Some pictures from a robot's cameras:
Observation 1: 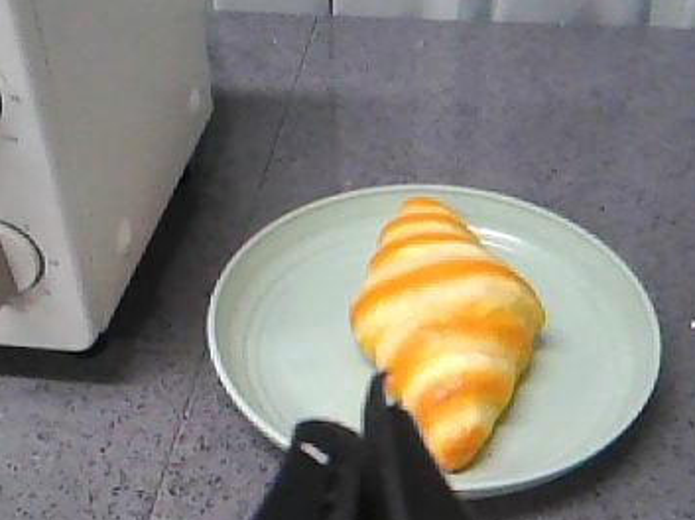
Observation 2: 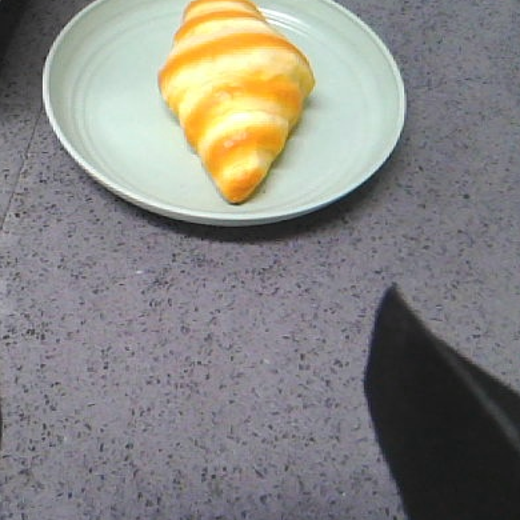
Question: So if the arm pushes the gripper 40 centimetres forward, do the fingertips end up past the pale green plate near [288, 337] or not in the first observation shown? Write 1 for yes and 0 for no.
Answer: 1

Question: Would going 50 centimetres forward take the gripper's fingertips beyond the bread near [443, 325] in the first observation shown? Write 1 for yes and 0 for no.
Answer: 1

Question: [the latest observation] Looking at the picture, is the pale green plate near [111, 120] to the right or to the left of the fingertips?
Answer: left

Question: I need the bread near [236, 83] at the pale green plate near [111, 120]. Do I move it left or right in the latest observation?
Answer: left

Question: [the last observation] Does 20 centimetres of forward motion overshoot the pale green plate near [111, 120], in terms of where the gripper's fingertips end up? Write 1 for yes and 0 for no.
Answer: 0

